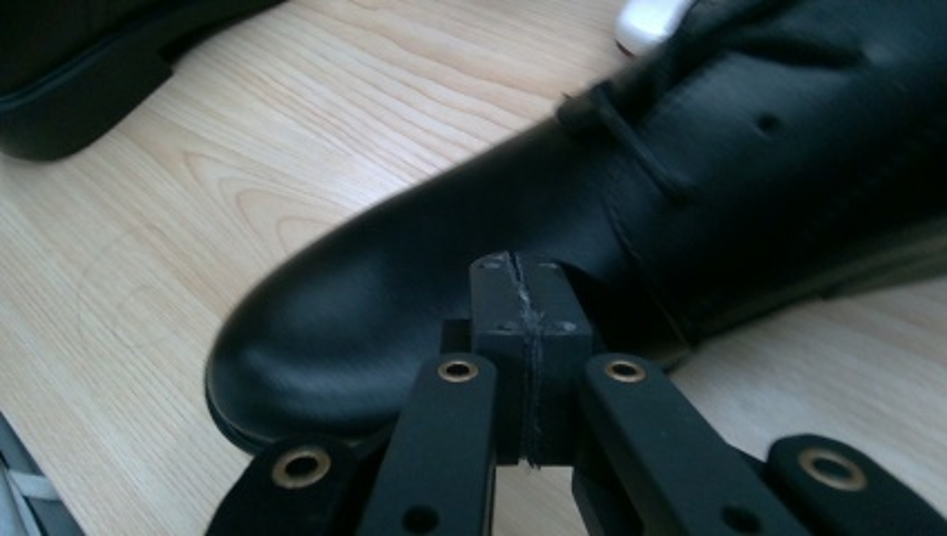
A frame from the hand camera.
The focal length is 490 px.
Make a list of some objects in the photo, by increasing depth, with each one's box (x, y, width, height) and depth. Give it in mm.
black leather boot: [205, 0, 742, 451], 108 mm
black leather boot: [0, 0, 281, 161], 238 mm

